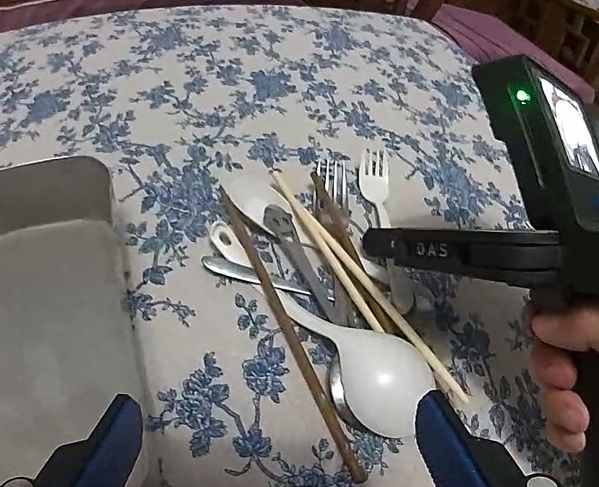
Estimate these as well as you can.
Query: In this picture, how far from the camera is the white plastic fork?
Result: Roughly 36.3 centimetres.
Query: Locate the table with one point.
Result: (209, 82)
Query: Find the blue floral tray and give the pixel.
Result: Not in frame.
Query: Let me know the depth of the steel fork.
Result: Roughly 35.5 centimetres.
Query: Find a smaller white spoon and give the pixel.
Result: (253, 204)
